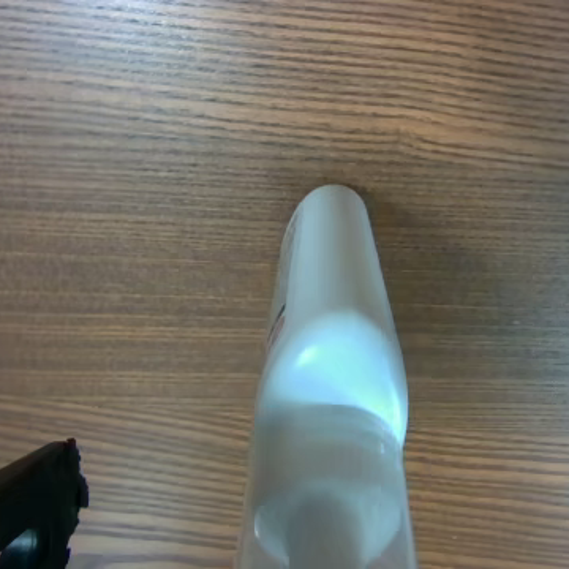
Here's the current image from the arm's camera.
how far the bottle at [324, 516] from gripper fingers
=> 0.5 inches
